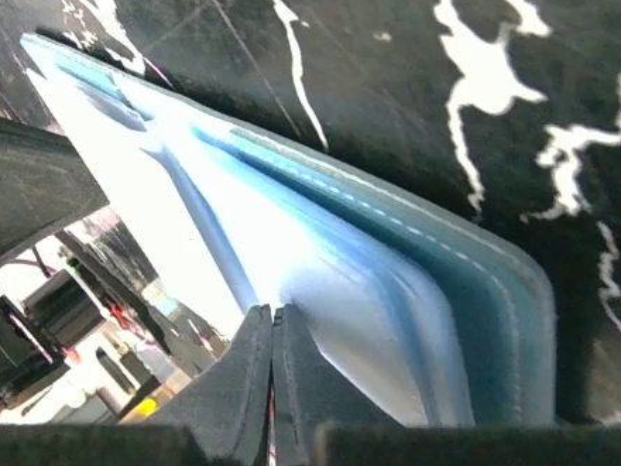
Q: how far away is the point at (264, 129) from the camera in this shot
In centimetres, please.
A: Approx. 10.2 centimetres.
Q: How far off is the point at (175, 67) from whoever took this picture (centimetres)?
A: Approx. 11.4 centimetres.
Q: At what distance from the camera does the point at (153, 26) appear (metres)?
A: Approx. 0.109 metres.
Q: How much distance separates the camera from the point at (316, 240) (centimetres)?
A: Approx. 9.9 centimetres.
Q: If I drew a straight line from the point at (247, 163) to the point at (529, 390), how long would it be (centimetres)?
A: Approx. 5.9 centimetres.
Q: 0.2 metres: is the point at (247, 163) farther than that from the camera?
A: Nope.
